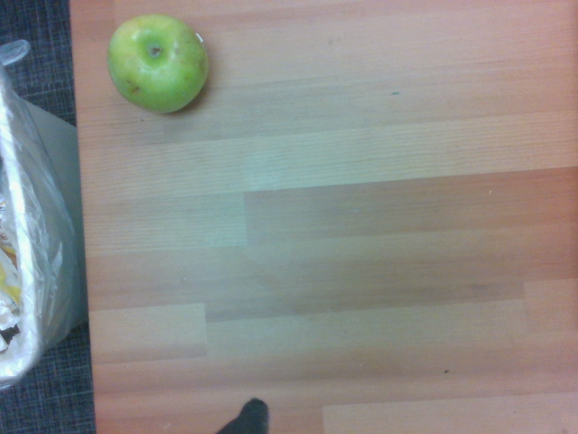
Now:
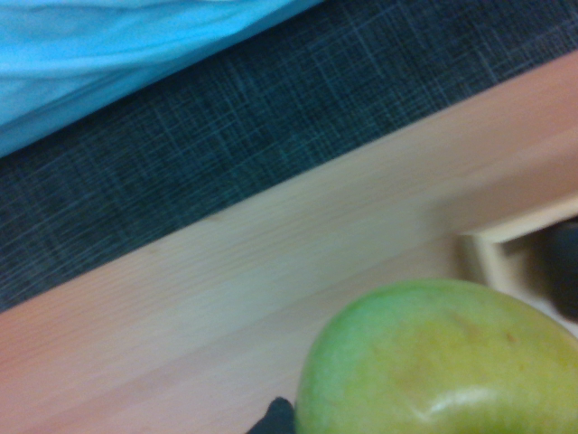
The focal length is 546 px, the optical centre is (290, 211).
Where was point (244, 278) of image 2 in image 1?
out of view
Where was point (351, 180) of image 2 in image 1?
out of view
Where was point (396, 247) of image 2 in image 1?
out of view
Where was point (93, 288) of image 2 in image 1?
out of view
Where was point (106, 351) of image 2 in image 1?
out of view
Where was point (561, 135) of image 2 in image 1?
out of view
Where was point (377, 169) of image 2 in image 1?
out of view
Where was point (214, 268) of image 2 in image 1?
out of view
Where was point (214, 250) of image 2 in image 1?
out of view
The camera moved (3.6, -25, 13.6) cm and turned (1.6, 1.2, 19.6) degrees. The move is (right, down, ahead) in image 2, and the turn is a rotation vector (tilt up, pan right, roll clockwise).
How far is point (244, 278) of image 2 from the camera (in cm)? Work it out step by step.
Same point in image 1: out of view, so can't triangulate
Depth: about 31.5 cm
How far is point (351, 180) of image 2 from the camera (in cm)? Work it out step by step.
Same point in image 1: out of view, so can't triangulate
Depth: about 31.4 cm
